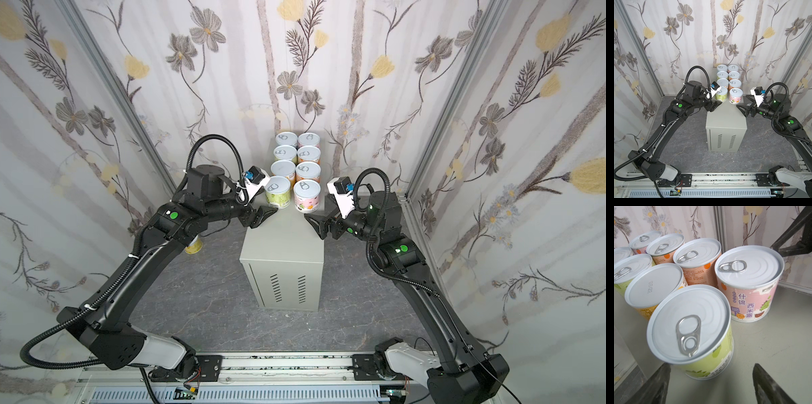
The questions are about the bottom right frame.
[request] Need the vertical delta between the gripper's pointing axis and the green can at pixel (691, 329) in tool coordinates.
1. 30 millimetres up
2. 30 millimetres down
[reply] 1.
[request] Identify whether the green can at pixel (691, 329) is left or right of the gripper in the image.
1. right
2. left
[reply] 2.
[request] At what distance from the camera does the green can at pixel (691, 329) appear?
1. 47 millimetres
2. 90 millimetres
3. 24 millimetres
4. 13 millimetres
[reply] 2.
